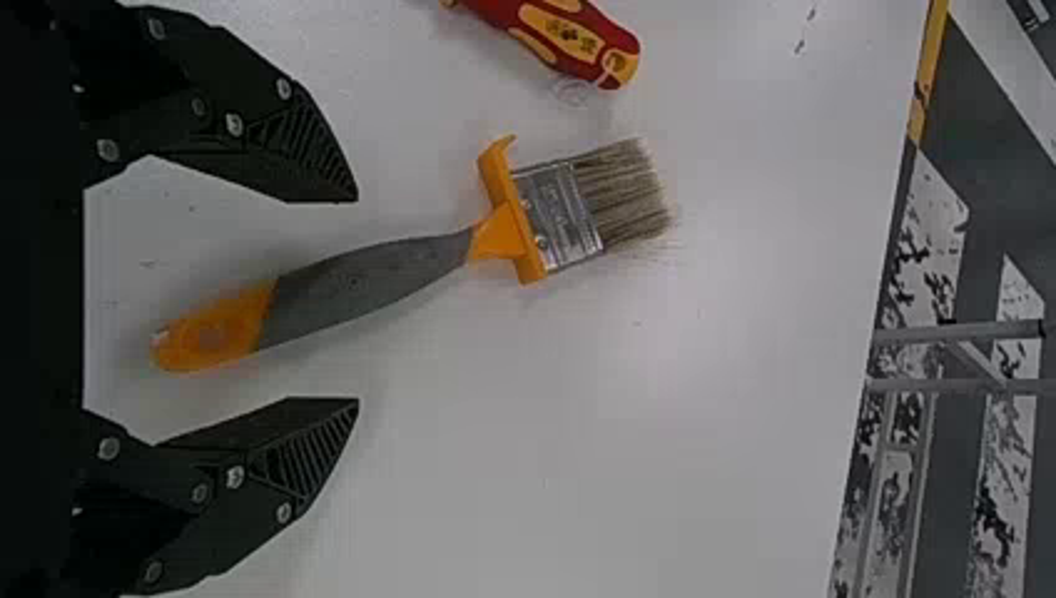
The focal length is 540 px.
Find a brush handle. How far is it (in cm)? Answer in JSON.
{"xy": [332, 292], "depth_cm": 19.2}
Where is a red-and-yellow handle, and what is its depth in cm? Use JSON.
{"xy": [589, 48], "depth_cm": 25.2}
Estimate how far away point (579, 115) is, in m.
0.280
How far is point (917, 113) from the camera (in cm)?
209.6
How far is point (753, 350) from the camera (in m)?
0.322
